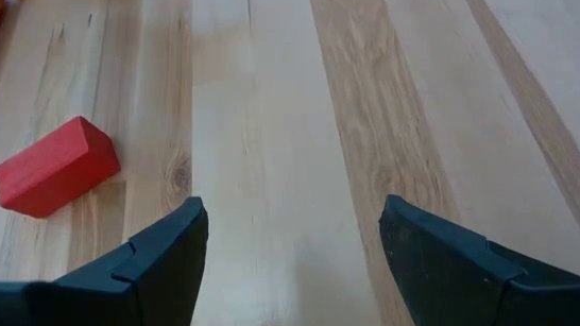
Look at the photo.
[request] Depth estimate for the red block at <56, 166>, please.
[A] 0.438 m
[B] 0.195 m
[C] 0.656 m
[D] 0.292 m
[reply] B
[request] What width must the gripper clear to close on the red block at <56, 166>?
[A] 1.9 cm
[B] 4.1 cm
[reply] B
